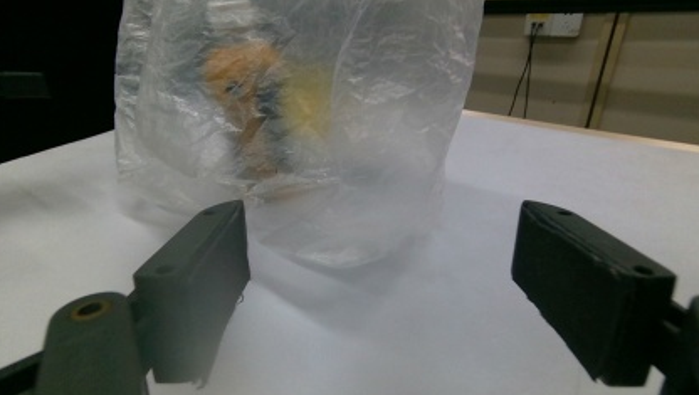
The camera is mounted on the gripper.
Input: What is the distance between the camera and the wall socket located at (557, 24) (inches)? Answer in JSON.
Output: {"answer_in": 49.9}
